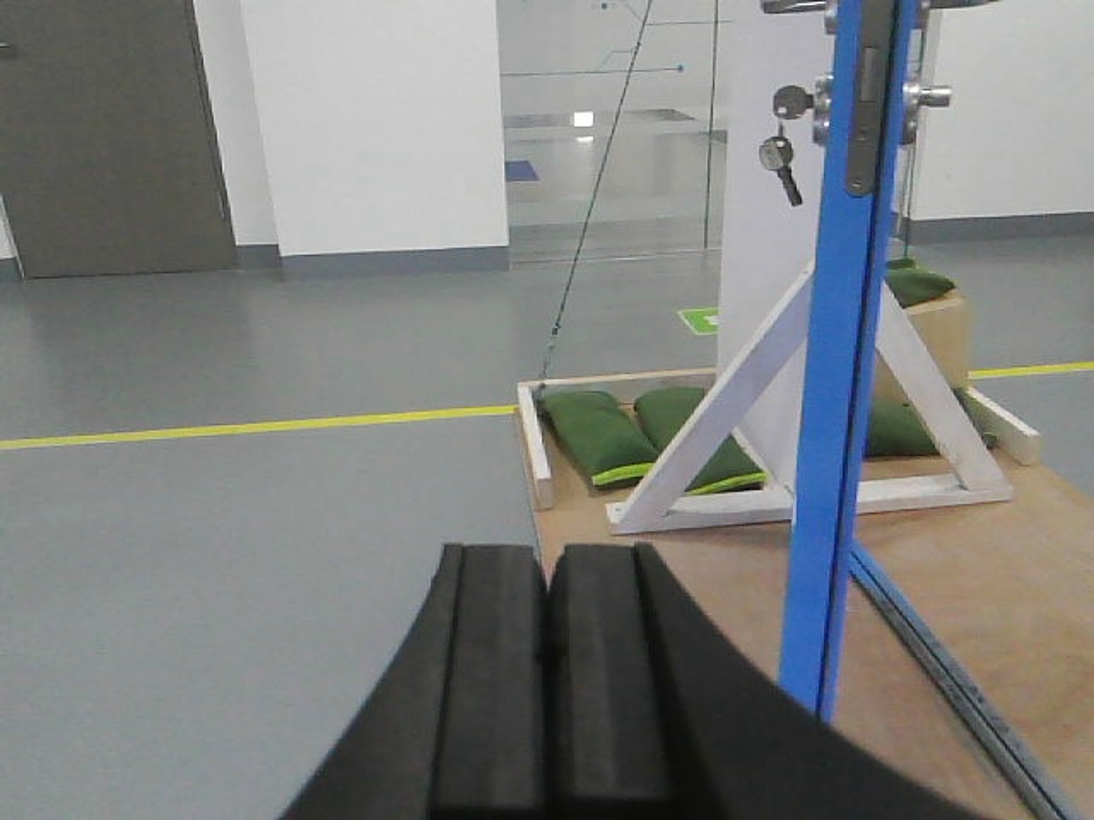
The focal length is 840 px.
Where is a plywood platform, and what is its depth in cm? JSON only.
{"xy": [997, 576], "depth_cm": 159.2}
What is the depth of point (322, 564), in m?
1.73
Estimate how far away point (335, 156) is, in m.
3.48
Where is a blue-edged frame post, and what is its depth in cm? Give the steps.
Pixel: (867, 76)
Endpoints: (807, 351), (871, 359)
Span in pixels = sqrt((871 - 807)**2 + (359 - 351)**2) = 64 px
True span ~ 5.3 cm
Distance from the camera = focal length * true span / span in pixels = 840 * 5.3 / 64 = 69.6 cm
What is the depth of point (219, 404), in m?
2.48
